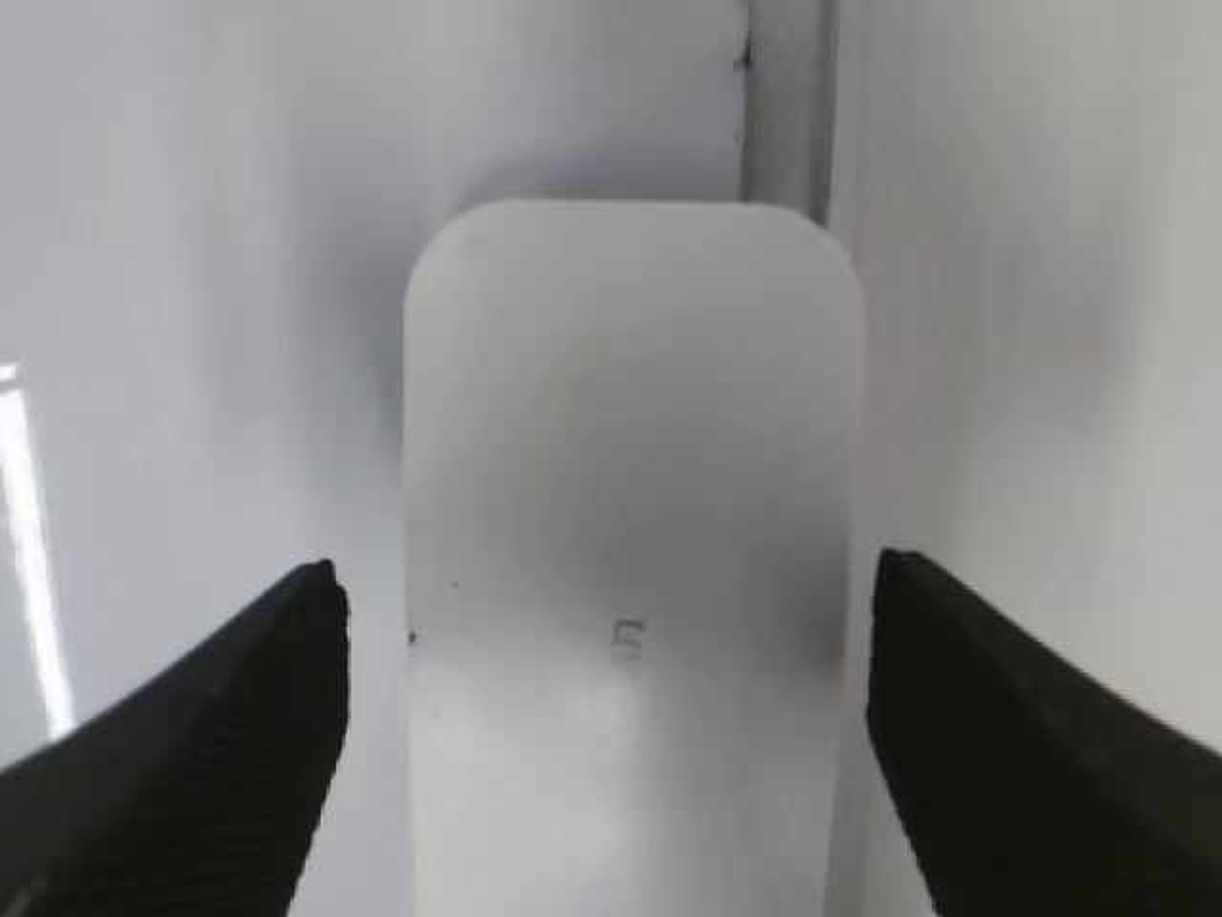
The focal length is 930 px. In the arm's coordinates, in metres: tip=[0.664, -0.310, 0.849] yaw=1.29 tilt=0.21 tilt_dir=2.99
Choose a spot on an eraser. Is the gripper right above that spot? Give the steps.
Eraser: at (631, 575)
Going straight down, the gripper lands at: (606, 590)
Gap right in the image ≈ 0.004 m
Gap up in the image ≈ 0.002 m
Image right, in the arm's axes = (cos(yaw), sin(yaw)) = (cos(1.29), sin(1.29)) = (0.277, 0.961)
Image up, in the arm's axes = (-sin(yaw), cos(yaw)) = (-0.961, 0.277)
Move = gap right × image right + gap up × image up = 0.004 × (0.277, 0.961) + 0.002 × (-0.961, 0.277) = (-0.001, 0.004) m
Target = tip + move = (0.664, -0.310) + (-0.001, 0.004) = (0.663, -0.306) m
Length of the move = √((-0.001)² + 0.004²) = 0.004 m
Lined up (within 0.02 m)? 0.004 < 0.02, so yes
